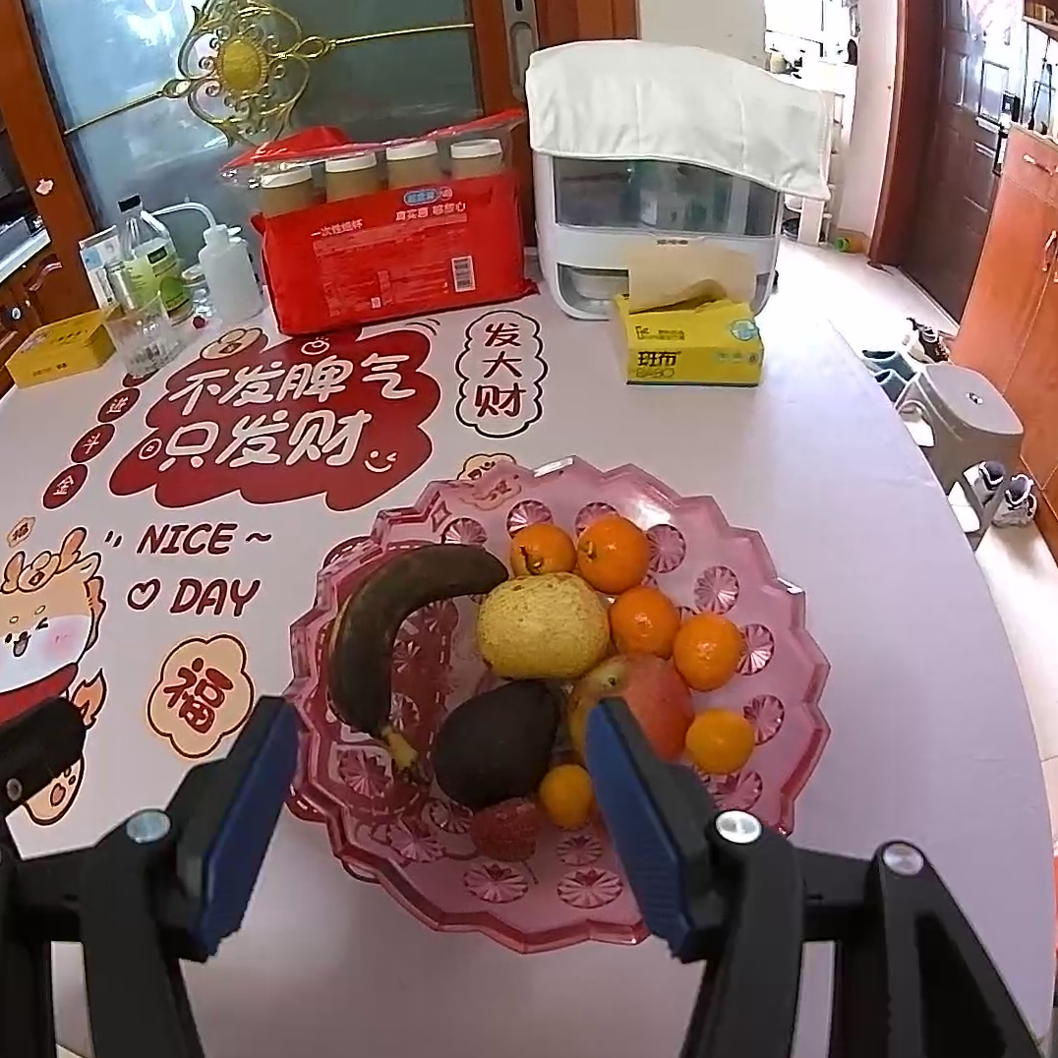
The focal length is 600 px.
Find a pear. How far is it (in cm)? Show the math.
Location: (543, 627)
Edge pixels: (477, 638), (609, 620)
Apparent size = sqrt((609 - 477)**2 + (638 - 620)**2) = 133 px
Real size ~ 7.0 cm
Depth = focal length * real size / apparent size = 600 * 7.0 / 133 = 31.6 cm
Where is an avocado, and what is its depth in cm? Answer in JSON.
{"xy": [499, 740], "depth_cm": 27.4}
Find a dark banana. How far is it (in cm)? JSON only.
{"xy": [385, 622], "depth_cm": 30.8}
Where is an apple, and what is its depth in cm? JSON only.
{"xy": [656, 696], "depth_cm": 27.2}
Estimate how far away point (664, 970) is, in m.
0.233
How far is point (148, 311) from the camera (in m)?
0.633
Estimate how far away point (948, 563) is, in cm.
35.0
